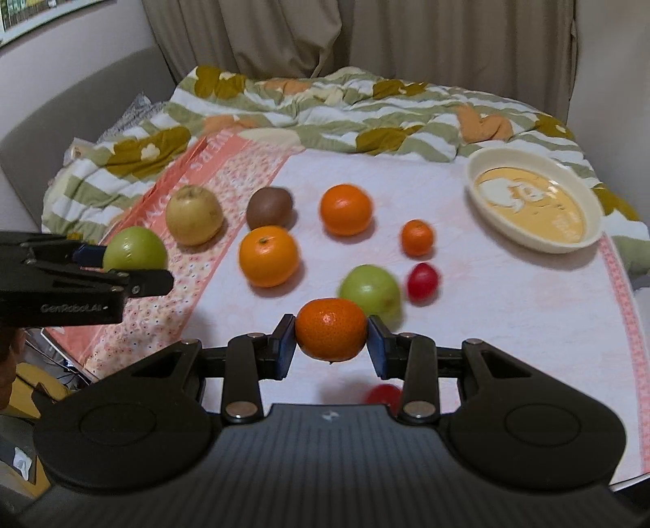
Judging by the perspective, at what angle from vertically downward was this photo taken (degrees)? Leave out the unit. 40
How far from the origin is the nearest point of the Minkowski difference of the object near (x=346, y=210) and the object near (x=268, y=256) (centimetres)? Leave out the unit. 4.5
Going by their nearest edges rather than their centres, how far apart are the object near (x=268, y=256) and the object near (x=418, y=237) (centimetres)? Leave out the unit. 10.0
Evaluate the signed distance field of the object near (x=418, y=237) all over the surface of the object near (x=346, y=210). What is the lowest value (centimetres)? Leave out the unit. 3.4
